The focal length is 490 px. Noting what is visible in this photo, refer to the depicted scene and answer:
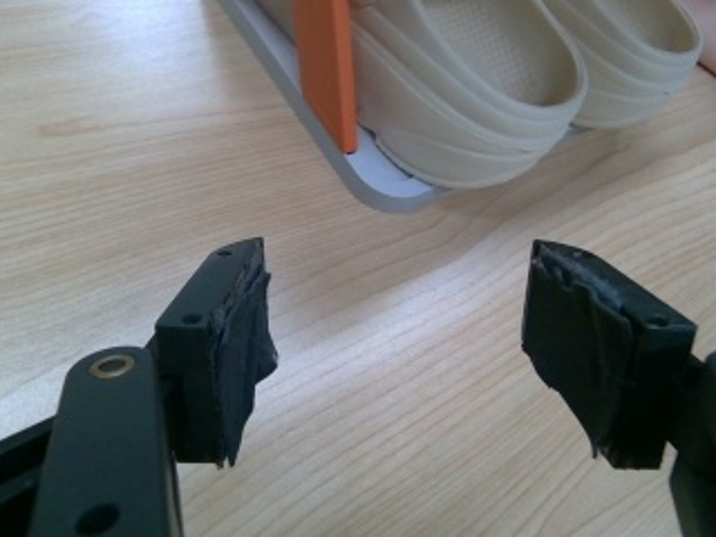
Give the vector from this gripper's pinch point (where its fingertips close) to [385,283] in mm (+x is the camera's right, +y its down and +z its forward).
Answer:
(4, 4, 94)

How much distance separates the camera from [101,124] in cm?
19.8

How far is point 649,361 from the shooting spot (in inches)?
2.84

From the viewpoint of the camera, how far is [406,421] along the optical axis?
0.181 metres

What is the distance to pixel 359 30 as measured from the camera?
204mm

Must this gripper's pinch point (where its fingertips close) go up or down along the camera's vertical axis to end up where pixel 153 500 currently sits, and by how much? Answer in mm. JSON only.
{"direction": "down", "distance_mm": 21}

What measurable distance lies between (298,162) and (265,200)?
0.027 metres

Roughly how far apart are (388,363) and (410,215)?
2.86 inches

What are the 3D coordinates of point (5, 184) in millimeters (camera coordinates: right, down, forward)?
(-129, -31, 174)

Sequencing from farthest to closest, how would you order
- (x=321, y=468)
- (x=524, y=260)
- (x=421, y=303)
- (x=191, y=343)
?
(x=524, y=260) → (x=421, y=303) → (x=321, y=468) → (x=191, y=343)

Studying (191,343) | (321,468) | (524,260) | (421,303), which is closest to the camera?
(191,343)

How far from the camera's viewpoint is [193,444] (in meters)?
0.075

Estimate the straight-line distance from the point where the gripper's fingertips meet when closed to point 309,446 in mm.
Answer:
84

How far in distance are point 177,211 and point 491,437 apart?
0.495 ft

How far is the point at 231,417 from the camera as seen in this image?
79 millimetres

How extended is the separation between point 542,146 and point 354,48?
0.090m

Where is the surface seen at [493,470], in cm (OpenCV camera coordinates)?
(5.1, 7.6, 18.2)

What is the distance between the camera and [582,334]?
85 millimetres

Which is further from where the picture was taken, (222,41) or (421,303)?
(222,41)

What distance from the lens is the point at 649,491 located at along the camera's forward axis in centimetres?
19.9

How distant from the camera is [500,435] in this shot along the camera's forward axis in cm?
19.0

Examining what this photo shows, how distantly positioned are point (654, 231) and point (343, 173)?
184mm

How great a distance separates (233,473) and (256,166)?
12.5cm

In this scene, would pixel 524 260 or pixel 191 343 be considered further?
pixel 524 260

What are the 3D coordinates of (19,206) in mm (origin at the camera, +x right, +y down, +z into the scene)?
(-123, -22, 172)

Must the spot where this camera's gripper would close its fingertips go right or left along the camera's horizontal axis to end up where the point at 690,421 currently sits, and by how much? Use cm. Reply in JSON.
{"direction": "right", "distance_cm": 4.0}
